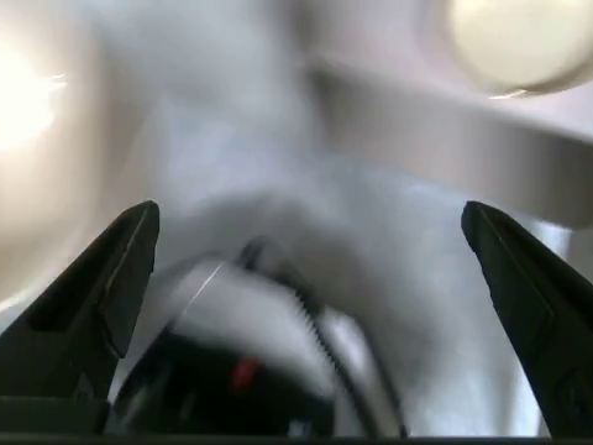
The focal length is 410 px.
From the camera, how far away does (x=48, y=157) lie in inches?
25.86

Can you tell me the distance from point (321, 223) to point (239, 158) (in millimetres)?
213

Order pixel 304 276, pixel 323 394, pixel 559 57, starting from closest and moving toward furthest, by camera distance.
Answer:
pixel 559 57 < pixel 323 394 < pixel 304 276

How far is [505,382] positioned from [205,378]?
0.502 meters

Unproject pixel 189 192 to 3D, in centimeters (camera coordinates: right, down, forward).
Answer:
(-22.3, -6.3, 83.3)

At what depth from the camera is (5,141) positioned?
576mm

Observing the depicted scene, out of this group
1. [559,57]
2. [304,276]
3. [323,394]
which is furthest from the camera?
[304,276]

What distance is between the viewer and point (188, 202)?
833mm

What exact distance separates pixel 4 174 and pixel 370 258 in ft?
2.023

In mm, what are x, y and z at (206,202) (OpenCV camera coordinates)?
(-185, -42, 823)

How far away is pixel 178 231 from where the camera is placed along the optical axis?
838 mm

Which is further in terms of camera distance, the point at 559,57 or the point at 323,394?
the point at 323,394

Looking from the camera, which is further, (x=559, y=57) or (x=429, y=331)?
(x=429, y=331)

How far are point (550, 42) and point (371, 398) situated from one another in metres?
0.446

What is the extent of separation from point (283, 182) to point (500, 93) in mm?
464

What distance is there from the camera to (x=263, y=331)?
0.556 m

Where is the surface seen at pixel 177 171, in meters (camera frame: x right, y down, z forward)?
(-0.252, -0.108, 0.842)

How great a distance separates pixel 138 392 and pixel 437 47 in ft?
1.881

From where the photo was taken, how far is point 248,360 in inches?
21.79

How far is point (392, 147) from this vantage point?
66.2cm

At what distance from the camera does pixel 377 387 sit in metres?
0.540

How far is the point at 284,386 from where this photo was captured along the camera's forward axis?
1.781ft

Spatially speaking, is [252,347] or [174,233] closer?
[252,347]
